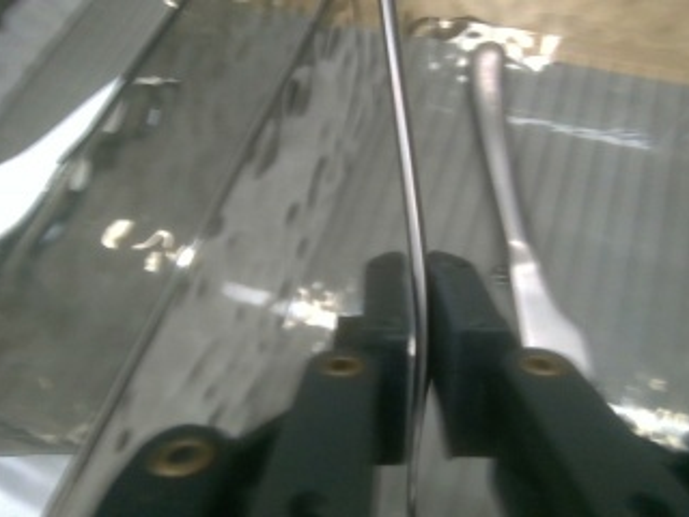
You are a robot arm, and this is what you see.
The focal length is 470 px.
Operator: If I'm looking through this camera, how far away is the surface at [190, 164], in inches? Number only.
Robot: 8.8
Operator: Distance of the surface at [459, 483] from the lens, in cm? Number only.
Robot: 15.4
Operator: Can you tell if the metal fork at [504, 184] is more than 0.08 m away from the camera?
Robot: yes
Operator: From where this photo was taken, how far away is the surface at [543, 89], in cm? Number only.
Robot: 20.9
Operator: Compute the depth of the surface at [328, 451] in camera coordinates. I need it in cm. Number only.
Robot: 5.4
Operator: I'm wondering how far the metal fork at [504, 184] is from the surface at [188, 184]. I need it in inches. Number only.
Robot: 5.6
